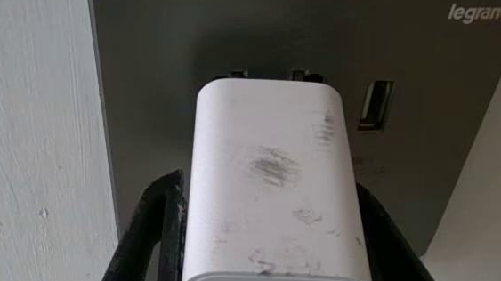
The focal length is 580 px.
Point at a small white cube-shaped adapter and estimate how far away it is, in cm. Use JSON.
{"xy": [274, 263], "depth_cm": 8.5}
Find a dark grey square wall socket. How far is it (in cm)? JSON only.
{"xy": [401, 34], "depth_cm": 11.7}
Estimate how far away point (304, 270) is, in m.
0.085
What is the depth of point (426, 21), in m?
0.115
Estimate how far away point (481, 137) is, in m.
0.151
